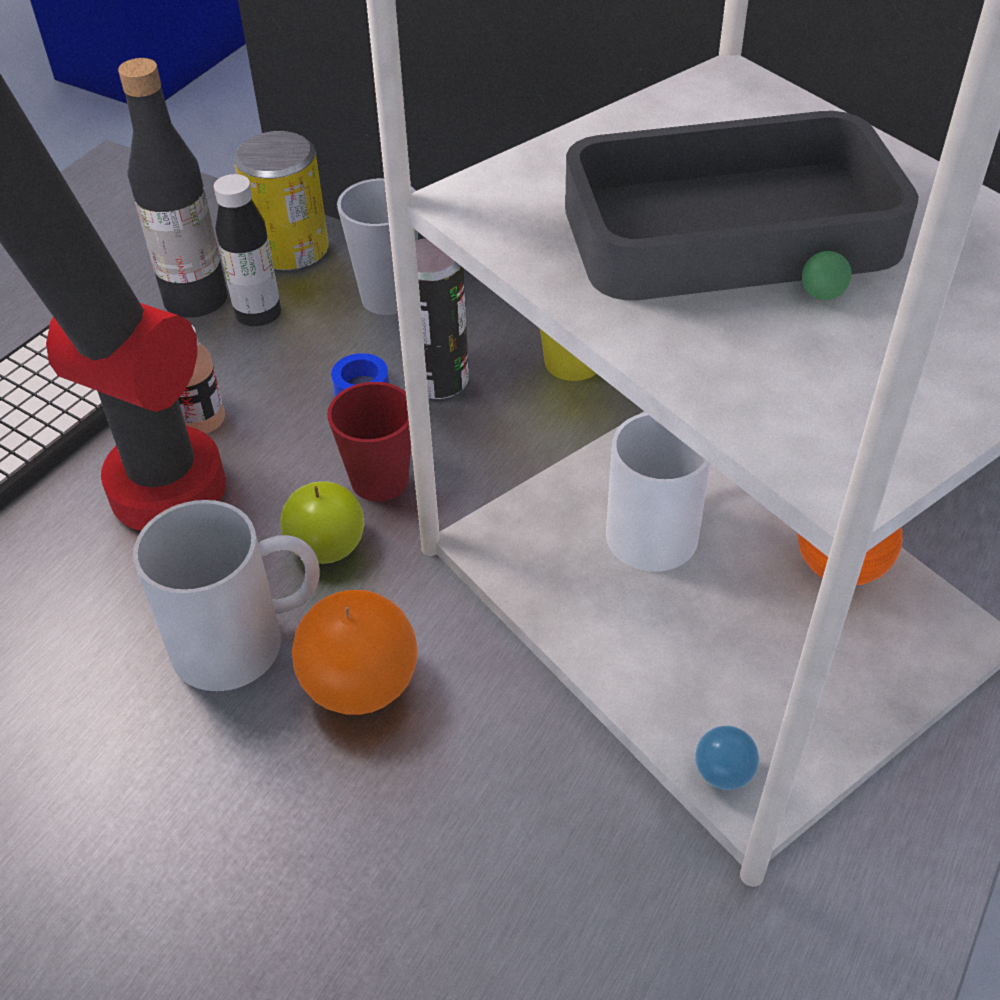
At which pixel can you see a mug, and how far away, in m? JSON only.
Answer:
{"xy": [224, 613], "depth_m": 0.806}

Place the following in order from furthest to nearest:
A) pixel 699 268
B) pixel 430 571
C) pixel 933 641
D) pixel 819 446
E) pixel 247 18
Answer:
pixel 247 18 > pixel 430 571 > pixel 933 641 > pixel 699 268 > pixel 819 446

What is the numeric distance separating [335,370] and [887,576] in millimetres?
480

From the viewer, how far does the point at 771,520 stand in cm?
94.4

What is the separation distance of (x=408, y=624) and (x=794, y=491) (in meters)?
0.35

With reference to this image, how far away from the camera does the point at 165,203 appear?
3.438 ft

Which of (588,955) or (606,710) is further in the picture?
(606,710)

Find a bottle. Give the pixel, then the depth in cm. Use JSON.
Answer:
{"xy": [245, 253], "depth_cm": 106.9}

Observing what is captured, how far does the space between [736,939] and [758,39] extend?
2.690 feet

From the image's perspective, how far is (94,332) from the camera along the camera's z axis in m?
0.82

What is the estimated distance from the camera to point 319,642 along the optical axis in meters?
0.80

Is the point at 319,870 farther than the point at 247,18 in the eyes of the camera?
No

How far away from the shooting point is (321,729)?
33.15 inches

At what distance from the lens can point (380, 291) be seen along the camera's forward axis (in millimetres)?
1113

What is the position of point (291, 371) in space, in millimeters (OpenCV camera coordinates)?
(-183, -113, 1087)

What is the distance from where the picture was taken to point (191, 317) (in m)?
1.14

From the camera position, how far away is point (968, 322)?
63.3 centimetres

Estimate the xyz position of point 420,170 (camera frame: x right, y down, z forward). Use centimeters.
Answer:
(-9.6, -39.8, 149.7)

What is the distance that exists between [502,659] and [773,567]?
0.21 metres
